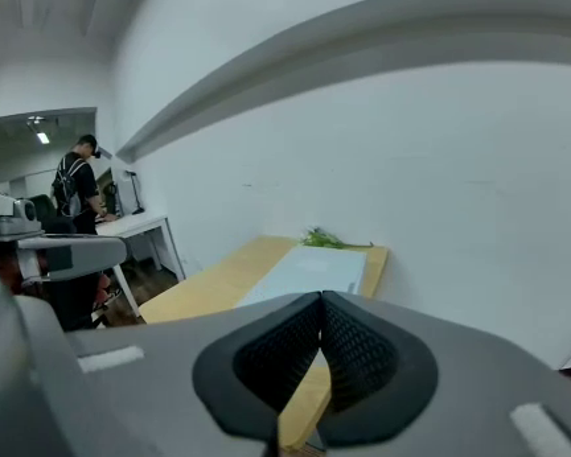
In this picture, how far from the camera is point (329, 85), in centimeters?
54.3 cm
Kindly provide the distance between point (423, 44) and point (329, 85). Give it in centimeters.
32.3 cm
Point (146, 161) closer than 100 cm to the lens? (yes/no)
No
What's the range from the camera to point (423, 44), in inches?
12.9 in
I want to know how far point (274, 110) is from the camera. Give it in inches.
27.8 in
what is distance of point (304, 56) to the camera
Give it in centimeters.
54.9 cm
